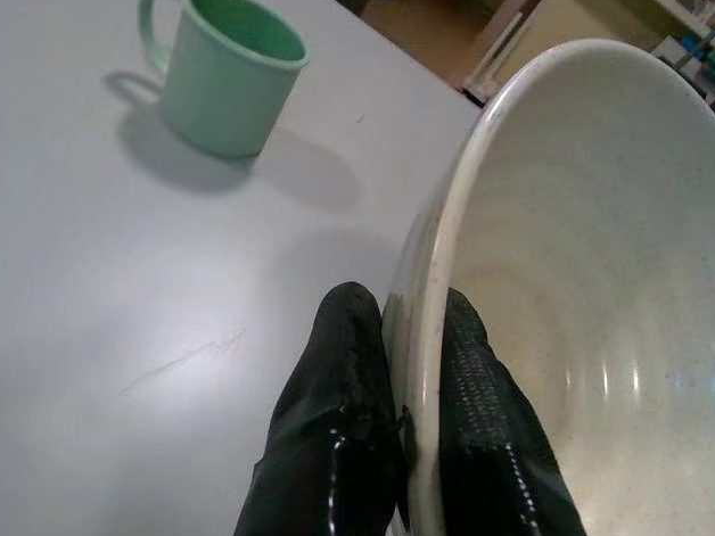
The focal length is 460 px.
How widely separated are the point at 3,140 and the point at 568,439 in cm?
29.5

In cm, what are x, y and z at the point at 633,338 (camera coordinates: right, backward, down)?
(9.8, -16.2, 2.5)

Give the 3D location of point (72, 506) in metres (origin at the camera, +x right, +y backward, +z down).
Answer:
(-0.098, -0.158, 0.082)

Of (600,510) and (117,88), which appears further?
(117,88)

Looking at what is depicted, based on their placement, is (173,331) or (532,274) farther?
(173,331)

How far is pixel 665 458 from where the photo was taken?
15.5cm

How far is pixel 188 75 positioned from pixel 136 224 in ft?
0.31

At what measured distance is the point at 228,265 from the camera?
255 millimetres

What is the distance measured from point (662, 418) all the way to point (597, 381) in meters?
0.02

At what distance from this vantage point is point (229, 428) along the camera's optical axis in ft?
0.66

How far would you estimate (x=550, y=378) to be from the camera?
0.522 ft

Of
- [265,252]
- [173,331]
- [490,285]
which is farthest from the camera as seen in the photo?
[265,252]

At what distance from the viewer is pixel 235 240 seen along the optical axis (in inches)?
10.60

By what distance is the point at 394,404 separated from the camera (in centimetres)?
6.5

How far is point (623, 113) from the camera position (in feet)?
0.41

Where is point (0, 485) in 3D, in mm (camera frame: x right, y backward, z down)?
(-119, -153, 72)

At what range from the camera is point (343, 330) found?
2.78 inches

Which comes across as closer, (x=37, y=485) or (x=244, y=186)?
(x=37, y=485)

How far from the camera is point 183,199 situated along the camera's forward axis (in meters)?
0.27

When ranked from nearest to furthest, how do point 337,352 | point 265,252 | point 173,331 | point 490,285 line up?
point 337,352 → point 490,285 → point 173,331 → point 265,252

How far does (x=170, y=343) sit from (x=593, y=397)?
0.583ft

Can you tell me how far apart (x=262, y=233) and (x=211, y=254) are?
0.04m

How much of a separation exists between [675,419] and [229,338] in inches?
7.37
